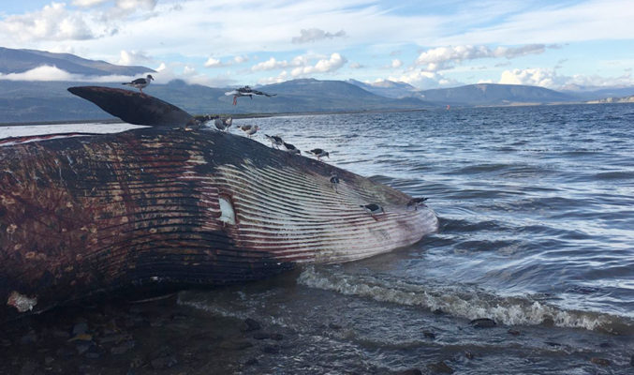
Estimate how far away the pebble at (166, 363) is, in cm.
522.3
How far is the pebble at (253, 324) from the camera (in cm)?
614.8
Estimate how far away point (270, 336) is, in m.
5.848
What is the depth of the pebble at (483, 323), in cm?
600.0
